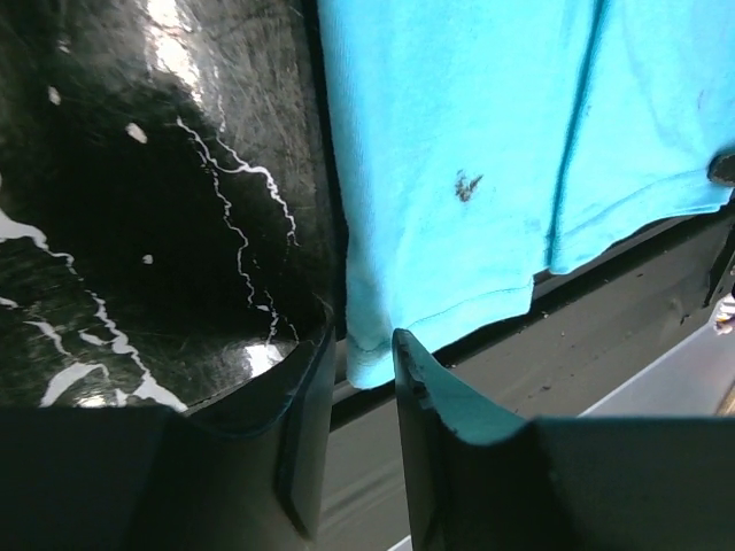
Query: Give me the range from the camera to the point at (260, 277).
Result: 0.128 meters
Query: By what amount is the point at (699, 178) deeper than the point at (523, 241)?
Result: 0.055 meters
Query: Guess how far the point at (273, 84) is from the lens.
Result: 0.105 meters
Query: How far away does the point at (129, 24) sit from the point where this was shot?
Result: 0.085 meters
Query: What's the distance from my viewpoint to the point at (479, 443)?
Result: 0.042 meters
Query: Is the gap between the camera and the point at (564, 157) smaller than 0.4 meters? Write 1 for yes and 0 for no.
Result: 1
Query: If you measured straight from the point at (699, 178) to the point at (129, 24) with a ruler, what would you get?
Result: 0.262 meters
